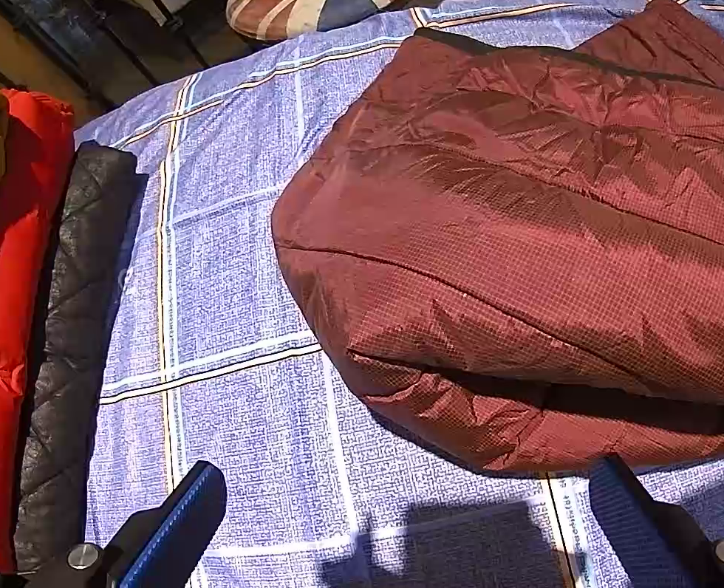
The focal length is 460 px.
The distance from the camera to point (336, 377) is 346 mm.
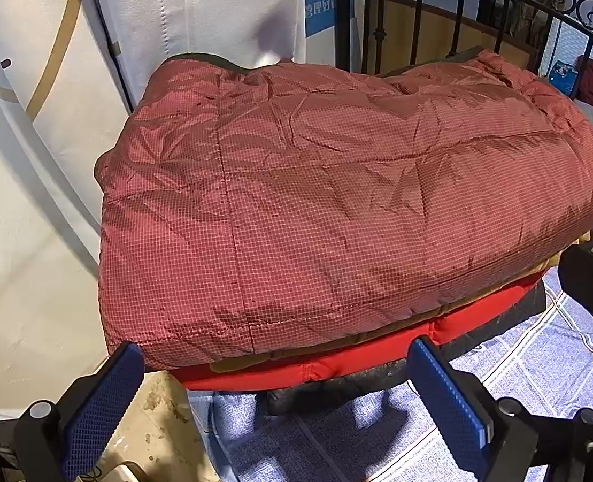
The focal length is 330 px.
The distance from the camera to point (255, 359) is 257 mm.
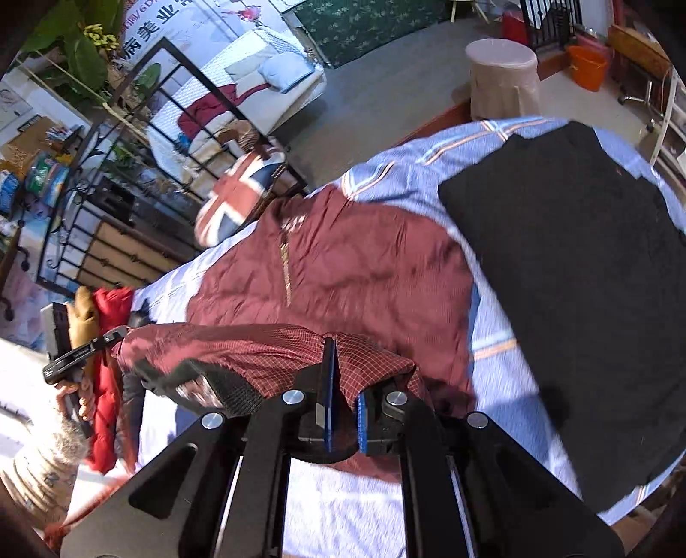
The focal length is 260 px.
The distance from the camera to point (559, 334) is 189 mm.
